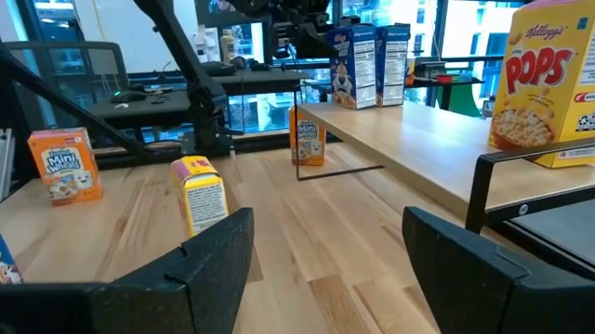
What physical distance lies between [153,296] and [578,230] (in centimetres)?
52.7

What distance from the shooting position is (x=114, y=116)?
0.956 m

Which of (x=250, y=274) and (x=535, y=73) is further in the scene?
(x=250, y=274)

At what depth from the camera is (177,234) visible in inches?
16.86

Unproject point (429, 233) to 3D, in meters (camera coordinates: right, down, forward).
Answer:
(0.036, 0.019, 0.086)

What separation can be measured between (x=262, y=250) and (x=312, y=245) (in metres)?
0.066

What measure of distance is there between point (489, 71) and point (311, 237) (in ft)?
12.836

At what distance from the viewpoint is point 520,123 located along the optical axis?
0.853 ft

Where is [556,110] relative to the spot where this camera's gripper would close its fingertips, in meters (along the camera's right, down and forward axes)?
(0.181, -0.061, 0.117)

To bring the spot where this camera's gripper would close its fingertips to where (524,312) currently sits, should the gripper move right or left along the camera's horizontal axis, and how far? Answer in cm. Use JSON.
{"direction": "right", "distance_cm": 2.9}

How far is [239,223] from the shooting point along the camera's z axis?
91 millimetres

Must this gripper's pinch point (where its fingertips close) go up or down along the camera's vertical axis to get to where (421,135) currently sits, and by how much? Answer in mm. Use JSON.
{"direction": "up", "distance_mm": 54}

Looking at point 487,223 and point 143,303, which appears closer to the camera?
point 143,303

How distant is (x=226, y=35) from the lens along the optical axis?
1.465m

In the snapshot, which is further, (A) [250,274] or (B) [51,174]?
(B) [51,174]

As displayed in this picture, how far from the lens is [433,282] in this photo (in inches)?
3.31

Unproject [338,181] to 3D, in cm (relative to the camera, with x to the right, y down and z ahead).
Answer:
(6.8, 2.7, 58.3)

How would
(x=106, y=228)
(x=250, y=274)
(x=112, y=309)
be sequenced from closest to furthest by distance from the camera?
(x=112, y=309), (x=250, y=274), (x=106, y=228)

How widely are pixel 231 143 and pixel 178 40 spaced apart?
0.253m

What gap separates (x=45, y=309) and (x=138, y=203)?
0.544 m

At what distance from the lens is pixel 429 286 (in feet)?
0.286

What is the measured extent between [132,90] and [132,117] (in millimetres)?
356

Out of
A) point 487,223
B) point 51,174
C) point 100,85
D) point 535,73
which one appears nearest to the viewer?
point 487,223

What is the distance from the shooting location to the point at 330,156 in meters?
0.721

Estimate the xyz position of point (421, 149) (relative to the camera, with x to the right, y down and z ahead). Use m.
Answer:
(0.114, -0.017, 0.291)

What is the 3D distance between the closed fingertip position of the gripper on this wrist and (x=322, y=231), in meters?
0.327

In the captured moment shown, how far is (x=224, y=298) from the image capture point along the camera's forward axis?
0.078 metres
